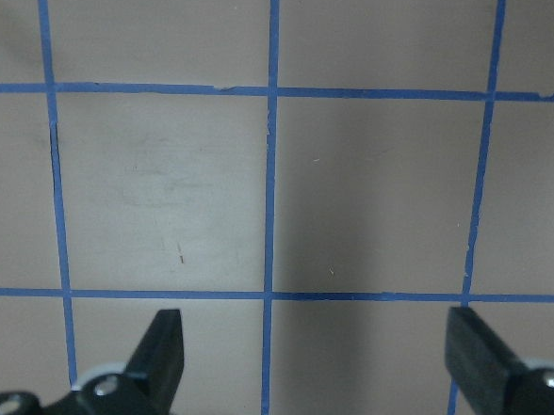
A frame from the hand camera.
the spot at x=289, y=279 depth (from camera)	20.6 inches
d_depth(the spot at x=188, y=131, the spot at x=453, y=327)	13.8 inches
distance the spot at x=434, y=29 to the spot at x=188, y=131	11.2 inches
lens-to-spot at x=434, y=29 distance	18.4 inches
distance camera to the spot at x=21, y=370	21.5 inches
